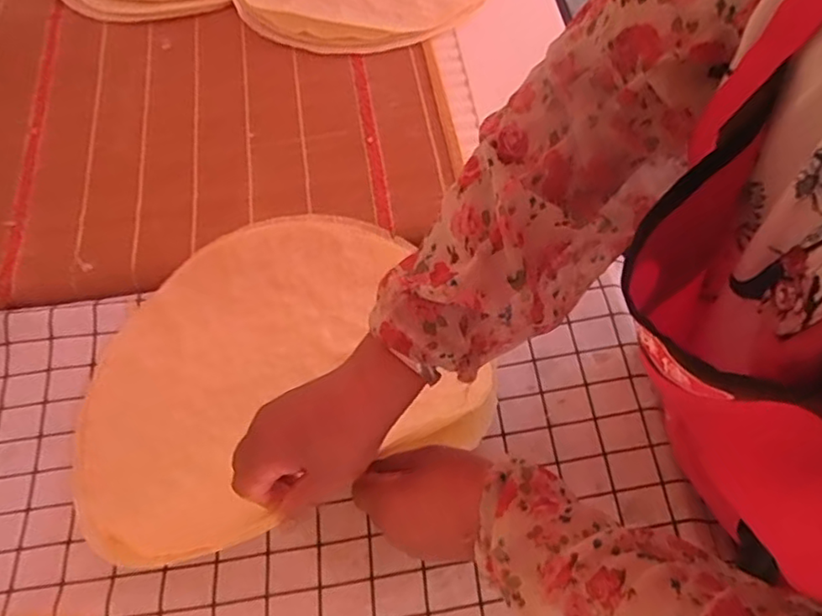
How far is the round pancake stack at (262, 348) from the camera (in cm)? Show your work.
Edges: (85, 540), (490, 368)
Physical size ≈ 38.6 cm
Apparent size = √((490 − 85)² + (540 − 368)²) = 440 px
Focal length ≈ 610 px
Depth = focal length × physical size ÷ apparent size = 610 × 38.6 ÷ 440 = 53.5 cm
